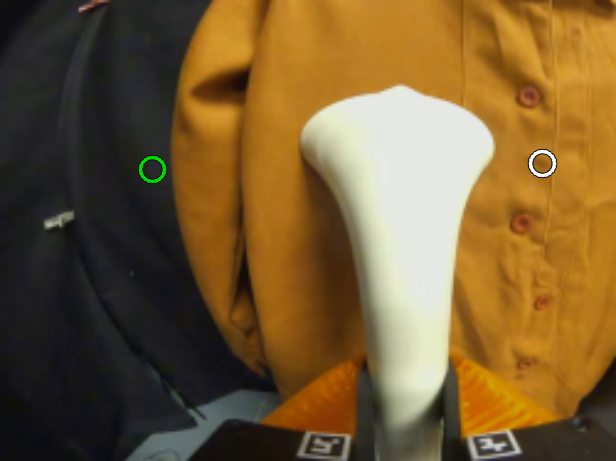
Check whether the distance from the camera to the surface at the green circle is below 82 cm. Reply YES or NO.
YES.
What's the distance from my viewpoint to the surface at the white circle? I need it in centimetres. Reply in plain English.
The depth at the surface at the white circle is 15 cm.
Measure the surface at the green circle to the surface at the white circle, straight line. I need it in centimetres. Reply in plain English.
Going straight from the surface at the green circle to the surface at the white circle covers 68 cm.
